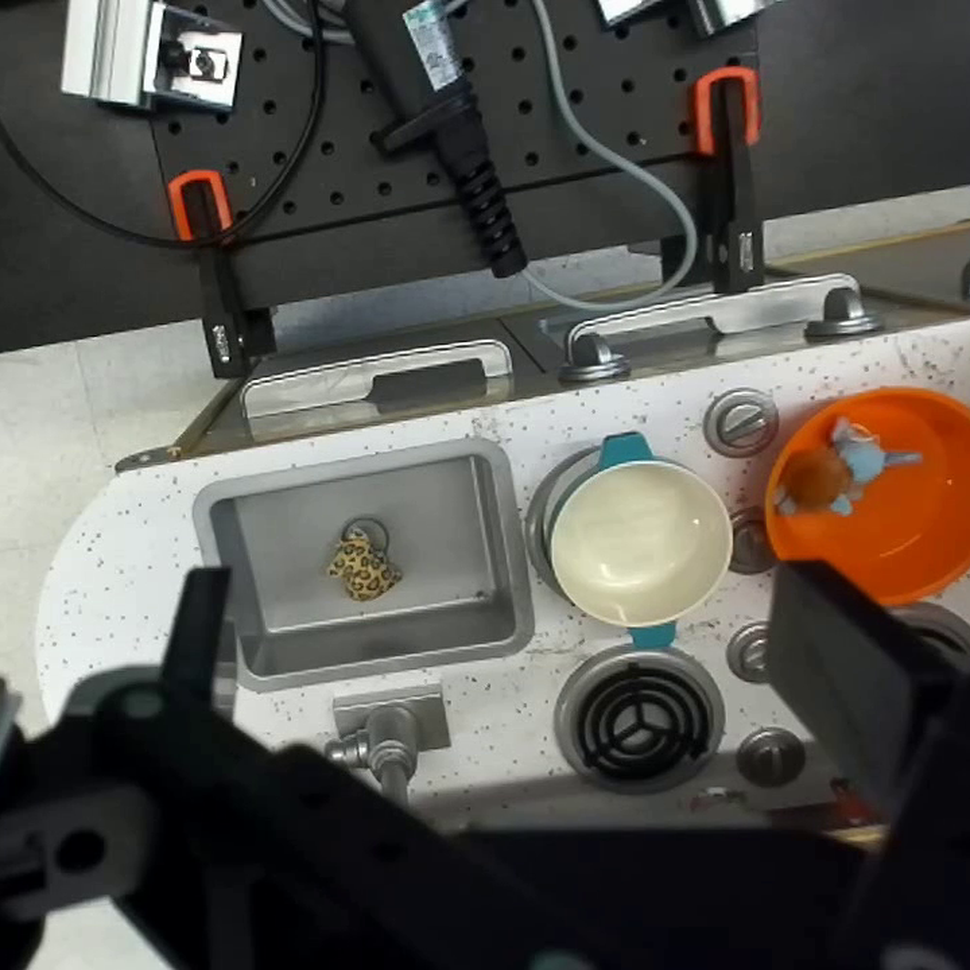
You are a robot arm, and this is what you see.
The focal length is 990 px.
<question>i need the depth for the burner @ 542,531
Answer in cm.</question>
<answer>Depth: 76.9 cm.</answer>
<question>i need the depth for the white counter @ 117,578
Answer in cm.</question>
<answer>Depth: 85.7 cm.</answer>
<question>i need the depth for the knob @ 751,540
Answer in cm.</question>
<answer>Depth: 74.8 cm.</answer>
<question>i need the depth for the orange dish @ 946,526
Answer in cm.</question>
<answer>Depth: 70.3 cm.</answer>
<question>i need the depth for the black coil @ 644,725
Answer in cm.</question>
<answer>Depth: 79.8 cm.</answer>
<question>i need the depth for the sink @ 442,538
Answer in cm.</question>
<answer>Depth: 87.0 cm.</answer>
